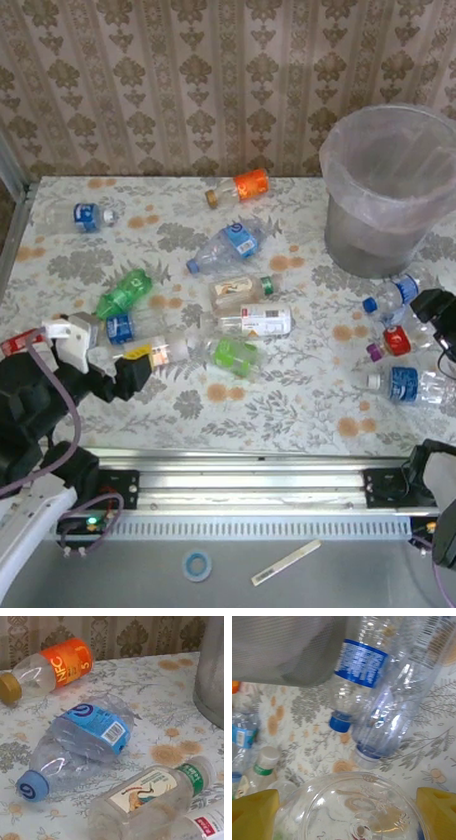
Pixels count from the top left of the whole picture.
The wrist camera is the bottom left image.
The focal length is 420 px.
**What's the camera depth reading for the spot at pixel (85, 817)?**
46.1 centimetres

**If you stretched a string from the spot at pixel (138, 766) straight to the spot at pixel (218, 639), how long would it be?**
21.2 centimetres

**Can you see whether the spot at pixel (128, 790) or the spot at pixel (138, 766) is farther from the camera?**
The spot at pixel (138, 766)

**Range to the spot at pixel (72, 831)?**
44.2 centimetres

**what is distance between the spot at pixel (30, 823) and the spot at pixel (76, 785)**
7.6 centimetres

